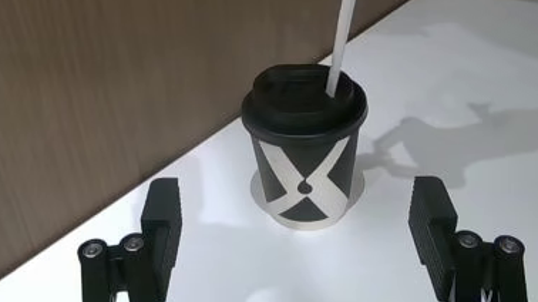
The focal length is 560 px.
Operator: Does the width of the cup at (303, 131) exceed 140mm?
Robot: no
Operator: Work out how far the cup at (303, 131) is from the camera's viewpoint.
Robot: around 37.0cm
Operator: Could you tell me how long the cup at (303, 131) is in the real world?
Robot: around 12.2cm
